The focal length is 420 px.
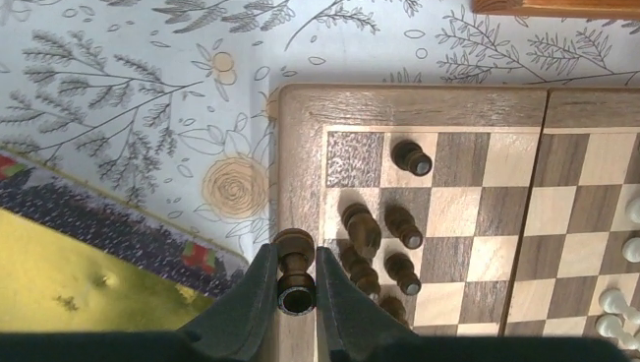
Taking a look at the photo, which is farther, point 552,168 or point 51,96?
point 552,168

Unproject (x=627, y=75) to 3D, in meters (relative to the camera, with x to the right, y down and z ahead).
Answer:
(0.185, -0.063, 0.261)

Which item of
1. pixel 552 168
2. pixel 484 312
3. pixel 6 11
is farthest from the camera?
pixel 484 312

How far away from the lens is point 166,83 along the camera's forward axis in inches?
8.90

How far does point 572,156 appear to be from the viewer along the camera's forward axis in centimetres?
24.2

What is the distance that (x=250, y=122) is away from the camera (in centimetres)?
23.8

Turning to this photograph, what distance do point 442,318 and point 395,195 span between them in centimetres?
9.1

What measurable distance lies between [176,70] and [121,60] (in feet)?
0.093

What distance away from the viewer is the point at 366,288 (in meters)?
0.214

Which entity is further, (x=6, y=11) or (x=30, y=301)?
(x=30, y=301)

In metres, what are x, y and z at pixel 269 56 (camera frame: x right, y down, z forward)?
(-0.027, -0.067, 0.229)

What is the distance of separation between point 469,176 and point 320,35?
112 mm

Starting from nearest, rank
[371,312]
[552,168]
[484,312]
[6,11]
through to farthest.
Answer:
1. [371,312]
2. [6,11]
3. [552,168]
4. [484,312]

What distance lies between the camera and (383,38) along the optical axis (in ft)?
0.771

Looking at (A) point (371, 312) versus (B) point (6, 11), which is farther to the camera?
(B) point (6, 11)

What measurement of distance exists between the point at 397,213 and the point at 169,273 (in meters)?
0.123

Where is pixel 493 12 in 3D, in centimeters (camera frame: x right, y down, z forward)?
(8.7, -8.5, 21.8)

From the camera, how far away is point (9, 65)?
213 mm

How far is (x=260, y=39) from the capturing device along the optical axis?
0.742 ft

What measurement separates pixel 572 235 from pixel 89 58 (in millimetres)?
293

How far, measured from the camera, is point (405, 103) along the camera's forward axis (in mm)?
221

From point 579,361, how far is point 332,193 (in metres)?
0.199

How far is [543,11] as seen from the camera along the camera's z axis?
0.205 m
